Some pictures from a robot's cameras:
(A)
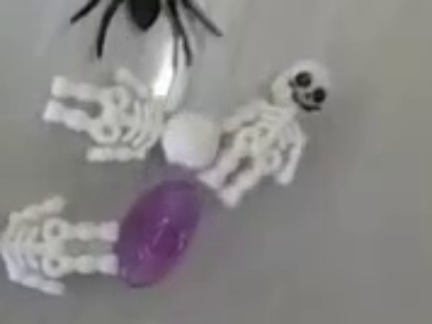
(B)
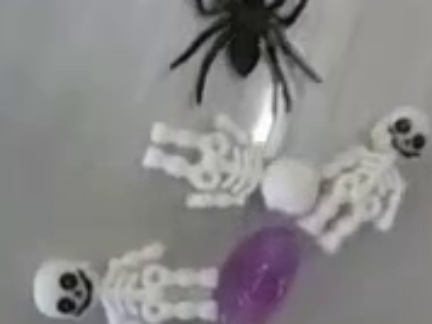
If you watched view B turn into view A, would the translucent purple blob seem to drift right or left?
Left
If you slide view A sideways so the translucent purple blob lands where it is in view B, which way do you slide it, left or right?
Right
